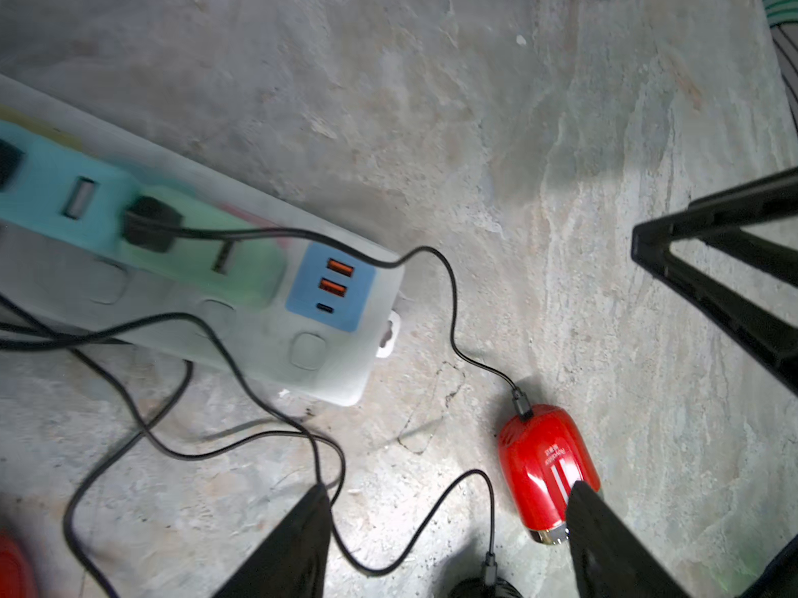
Is the white power strip too far for the gripper's fingertips, given they can travel 9cm at most?
A: Yes
B: No
A
Which way, up or down in the image, would the white power strip have to slide to end up at the still-plugged red shaver?
A: down
B: up
A
Pick right or left: where is the white power strip relative to the still-plugged red shaver in the photo?
A: right
B: left
B
